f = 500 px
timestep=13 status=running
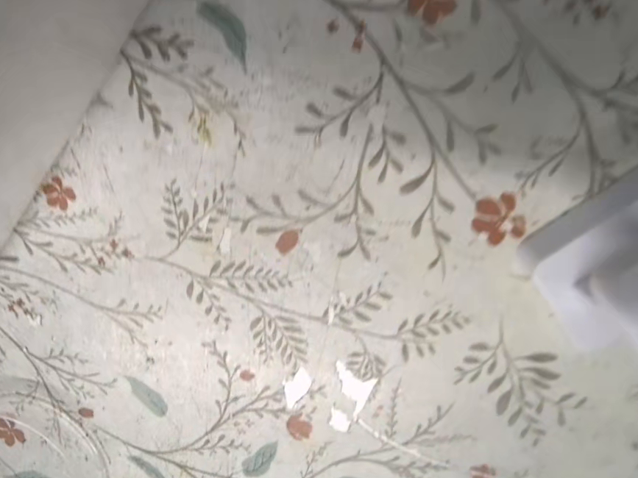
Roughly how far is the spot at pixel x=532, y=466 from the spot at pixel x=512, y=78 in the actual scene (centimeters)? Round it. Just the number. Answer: 15
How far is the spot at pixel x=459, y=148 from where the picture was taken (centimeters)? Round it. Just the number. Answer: 19
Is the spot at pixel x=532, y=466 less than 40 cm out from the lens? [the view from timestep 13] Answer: Yes.
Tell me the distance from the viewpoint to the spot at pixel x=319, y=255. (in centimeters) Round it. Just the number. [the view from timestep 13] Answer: 20
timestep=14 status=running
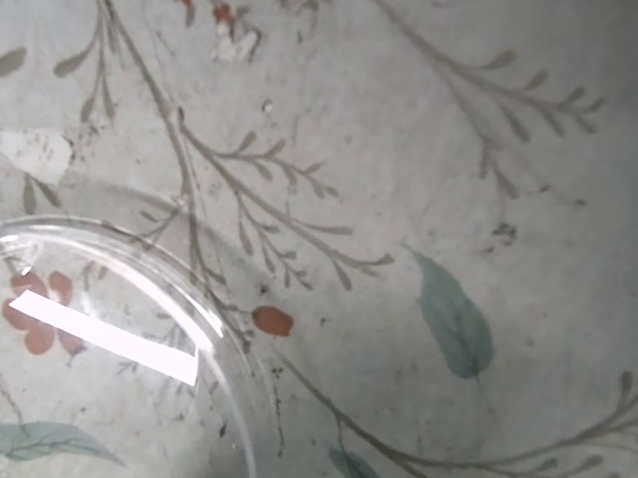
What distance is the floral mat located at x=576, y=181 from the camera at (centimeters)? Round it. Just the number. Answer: 10
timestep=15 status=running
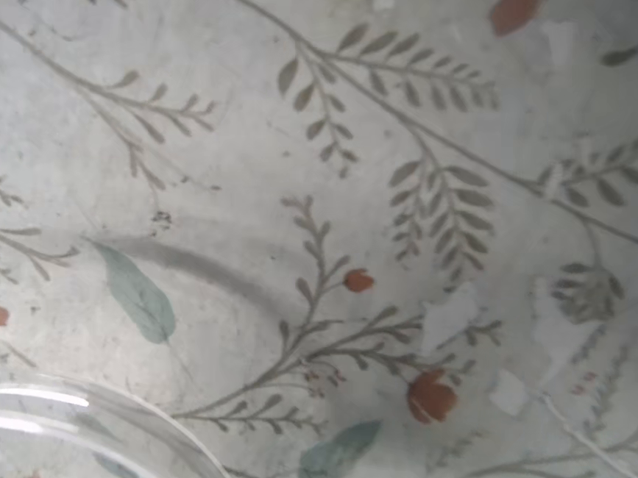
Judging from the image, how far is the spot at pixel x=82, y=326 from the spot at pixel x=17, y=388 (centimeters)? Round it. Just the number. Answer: 2
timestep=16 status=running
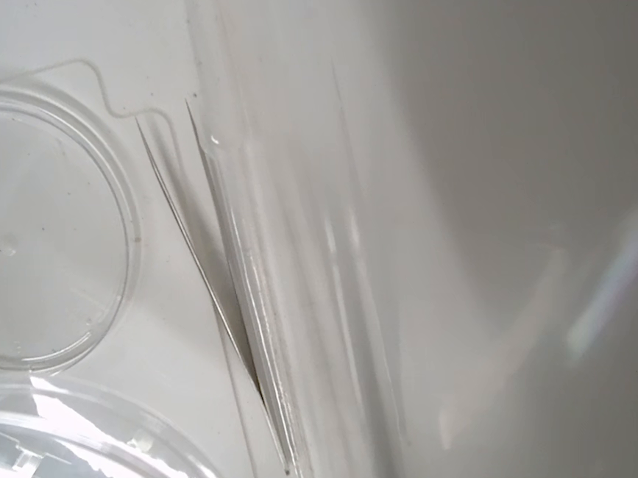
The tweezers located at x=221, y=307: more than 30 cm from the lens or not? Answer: No.
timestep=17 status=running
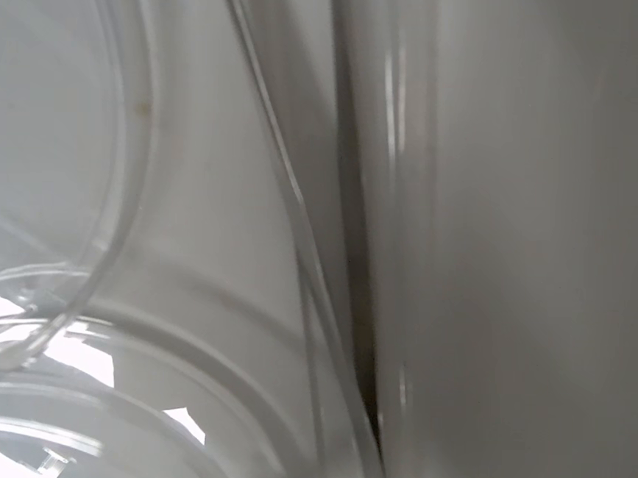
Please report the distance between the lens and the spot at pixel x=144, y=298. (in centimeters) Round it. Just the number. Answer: 8
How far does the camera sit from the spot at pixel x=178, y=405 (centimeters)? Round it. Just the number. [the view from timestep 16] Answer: 18
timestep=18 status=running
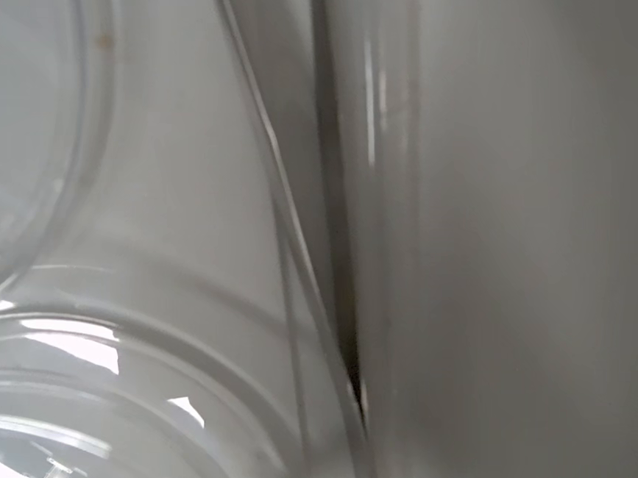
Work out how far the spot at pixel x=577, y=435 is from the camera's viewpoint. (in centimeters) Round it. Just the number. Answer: 11
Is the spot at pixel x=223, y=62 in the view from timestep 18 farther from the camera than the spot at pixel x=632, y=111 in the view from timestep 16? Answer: No.
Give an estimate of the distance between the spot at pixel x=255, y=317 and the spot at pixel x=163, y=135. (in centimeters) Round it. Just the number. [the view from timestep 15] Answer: 4
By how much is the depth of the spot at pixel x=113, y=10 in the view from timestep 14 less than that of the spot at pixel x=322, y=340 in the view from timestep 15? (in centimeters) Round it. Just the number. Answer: 2
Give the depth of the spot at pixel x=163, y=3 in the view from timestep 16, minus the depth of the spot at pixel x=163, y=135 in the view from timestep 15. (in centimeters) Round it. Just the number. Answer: 6
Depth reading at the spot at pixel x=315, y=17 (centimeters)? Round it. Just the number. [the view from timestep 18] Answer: 8
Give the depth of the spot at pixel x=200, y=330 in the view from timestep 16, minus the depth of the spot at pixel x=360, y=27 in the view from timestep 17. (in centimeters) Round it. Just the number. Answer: 10
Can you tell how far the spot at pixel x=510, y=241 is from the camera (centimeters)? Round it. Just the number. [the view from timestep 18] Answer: 10
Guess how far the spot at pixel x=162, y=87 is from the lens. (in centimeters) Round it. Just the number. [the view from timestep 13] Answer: 20
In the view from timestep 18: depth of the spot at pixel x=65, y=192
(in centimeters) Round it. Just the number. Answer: 8
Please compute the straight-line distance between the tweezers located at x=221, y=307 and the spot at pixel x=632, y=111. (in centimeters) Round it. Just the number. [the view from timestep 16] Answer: 16
